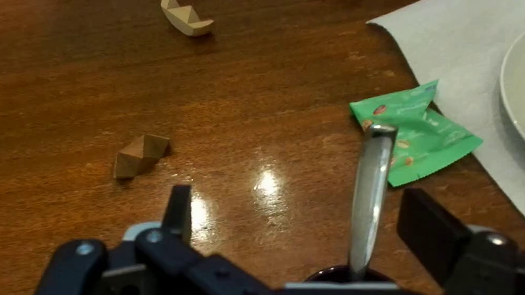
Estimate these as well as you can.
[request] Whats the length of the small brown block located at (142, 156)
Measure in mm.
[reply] About 59 millimeters.
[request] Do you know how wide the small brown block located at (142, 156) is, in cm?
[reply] Approximately 2.9 centimeters.
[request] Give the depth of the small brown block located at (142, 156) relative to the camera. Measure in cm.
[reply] It's roughly 36.6 centimeters from the lens.
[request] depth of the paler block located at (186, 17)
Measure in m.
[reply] 0.436 meters or so.
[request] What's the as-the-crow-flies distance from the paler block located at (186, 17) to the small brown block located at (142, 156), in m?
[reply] Roughly 0.176 meters in a straight line.
